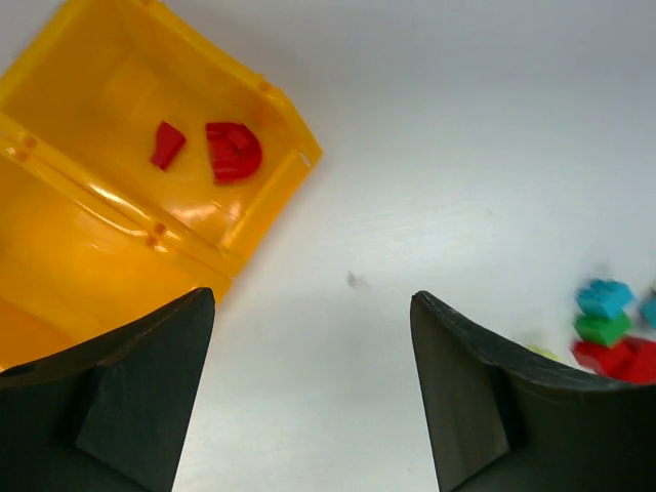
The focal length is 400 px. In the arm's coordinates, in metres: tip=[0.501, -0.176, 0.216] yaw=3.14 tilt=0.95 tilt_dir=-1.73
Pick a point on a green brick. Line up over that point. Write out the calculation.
Green brick: at (598, 330)
Spot straight below the gripper: (268, 283)
Offset right in the picture ≈ 0.288 m
Offset up in the picture ≈ -0.042 m
Picture right, in the arm's axes = (cos(yaw), sin(yaw)) = (cos(3.14), sin(3.14)) = (-1.000, 0.002)
Picture up, in the arm's axes = (-sin(yaw), cos(yaw)) = (-0.002, -1.000)
Move = offset right × picture right + offset up × picture up = 0.288 × (-1.000, 0.002) + (-0.042) × (-0.002, -1.000) = (-0.288, 0.043) m
Target = tip + move = (0.501, -0.176) + (-0.288, 0.043) = (0.213, -0.133) m
Distance to move = √((-0.288)² + 0.043²) = 0.291 m
Already lined up (within 0.02 m)? 0.291 ≥ 0.02, so no
